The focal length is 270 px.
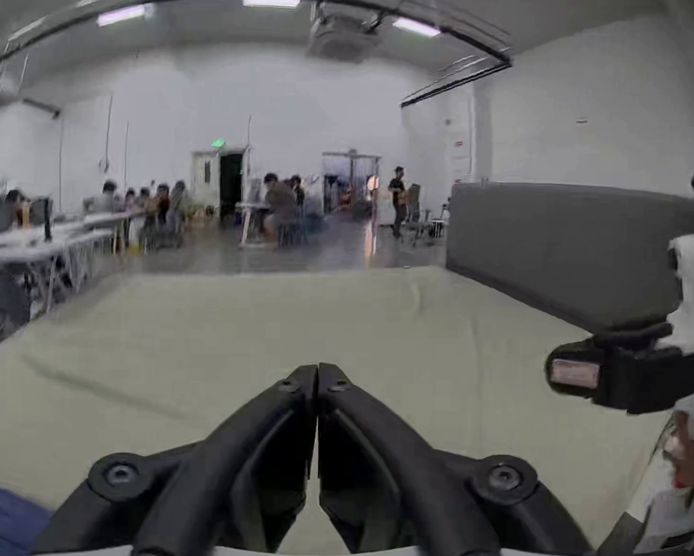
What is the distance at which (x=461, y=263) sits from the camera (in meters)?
1.466

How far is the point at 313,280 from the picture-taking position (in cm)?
130.3

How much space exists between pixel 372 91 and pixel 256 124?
3.528 meters

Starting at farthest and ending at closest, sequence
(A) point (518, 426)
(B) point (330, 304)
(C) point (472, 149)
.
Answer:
(C) point (472, 149) → (B) point (330, 304) → (A) point (518, 426)

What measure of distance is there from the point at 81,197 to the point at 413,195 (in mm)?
8652

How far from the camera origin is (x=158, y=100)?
4738 mm

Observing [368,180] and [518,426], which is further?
[368,180]

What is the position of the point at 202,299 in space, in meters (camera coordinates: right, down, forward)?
(-0.576, 0.099, 0.980)

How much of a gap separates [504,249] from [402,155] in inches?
283.75

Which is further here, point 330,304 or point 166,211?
point 166,211

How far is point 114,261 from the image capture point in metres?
3.155

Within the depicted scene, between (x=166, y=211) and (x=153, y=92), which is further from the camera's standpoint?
(x=153, y=92)

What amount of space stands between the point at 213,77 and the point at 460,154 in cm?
748.4

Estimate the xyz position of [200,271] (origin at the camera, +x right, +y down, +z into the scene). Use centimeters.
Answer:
(-183.3, -5.2, 303.6)

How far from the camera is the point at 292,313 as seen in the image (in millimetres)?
933

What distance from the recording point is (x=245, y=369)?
0.593 metres

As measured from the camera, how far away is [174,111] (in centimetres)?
501.6

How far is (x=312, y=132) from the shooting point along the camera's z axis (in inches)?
251.93

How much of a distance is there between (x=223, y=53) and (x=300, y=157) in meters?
3.753

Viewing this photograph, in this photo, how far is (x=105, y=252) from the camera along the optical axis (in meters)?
3.610

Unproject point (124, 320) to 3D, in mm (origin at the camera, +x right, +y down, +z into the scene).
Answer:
(-756, 172, 707)

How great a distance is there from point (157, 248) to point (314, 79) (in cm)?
593.0

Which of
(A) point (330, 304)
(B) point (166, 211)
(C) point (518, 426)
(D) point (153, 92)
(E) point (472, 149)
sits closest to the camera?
(C) point (518, 426)
